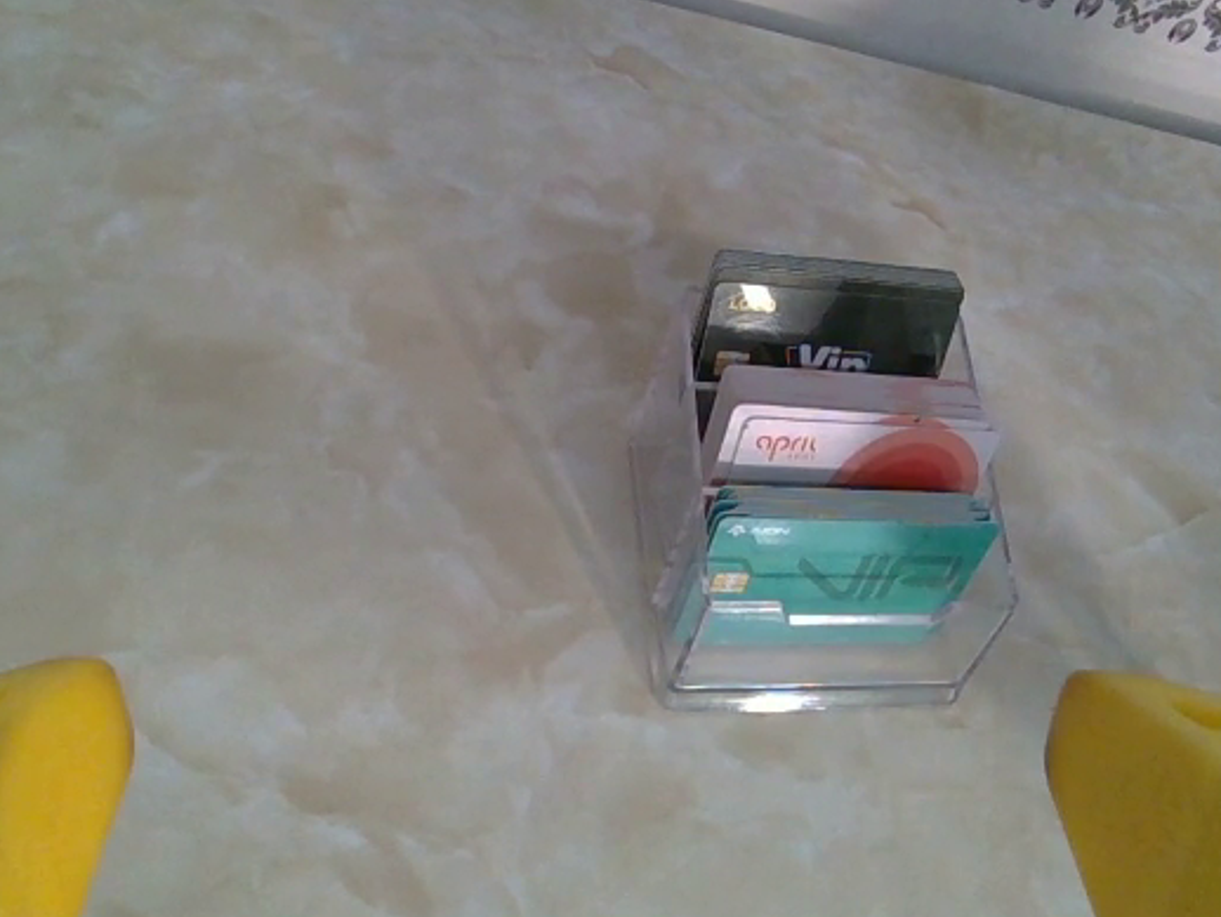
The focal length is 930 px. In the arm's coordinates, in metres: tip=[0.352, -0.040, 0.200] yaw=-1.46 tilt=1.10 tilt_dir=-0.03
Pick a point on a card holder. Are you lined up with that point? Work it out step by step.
Card holder: at (750, 640)
Spot straight below the gripper: (399, 911)
Error right in the image ~ 0.099 m
Error up in the image ~ 0.077 m
Image right, in the arm's axes = (cos(yaw), sin(yaw)) = (cos(-1.46), sin(-1.46)) = (0.111, -0.994)
Image up, in the arm's axes = (-sin(yaw), cos(yaw)) = (0.994, 0.111)
Move = error right * image right + error up * image up = 0.099 * (0.111, -0.994) + 0.077 * (0.994, 0.111) = (0.088, -0.090) m
Goal = tip + move = (0.352, -0.040) + (0.088, -0.090) = (0.440, -0.130) m
Length of the move = sqrt(0.088**2 + (-0.090)**2) = 0.126 m
Lined up (within 0.02 m)? 0.126 >= 0.02, so no
